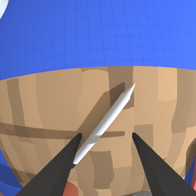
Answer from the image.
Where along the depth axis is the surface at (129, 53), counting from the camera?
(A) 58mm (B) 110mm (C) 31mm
(B) 110mm
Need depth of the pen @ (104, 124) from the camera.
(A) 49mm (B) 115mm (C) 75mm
(B) 115mm
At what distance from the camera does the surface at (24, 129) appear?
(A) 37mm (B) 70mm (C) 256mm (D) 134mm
(D) 134mm
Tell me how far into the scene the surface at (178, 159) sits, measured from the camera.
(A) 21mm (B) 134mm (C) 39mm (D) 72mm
(B) 134mm
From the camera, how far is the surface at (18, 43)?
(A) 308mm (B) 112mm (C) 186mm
(B) 112mm
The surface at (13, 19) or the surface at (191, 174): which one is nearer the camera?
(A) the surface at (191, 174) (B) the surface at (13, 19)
(B) the surface at (13, 19)
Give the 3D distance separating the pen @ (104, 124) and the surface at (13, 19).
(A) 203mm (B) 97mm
(A) 203mm
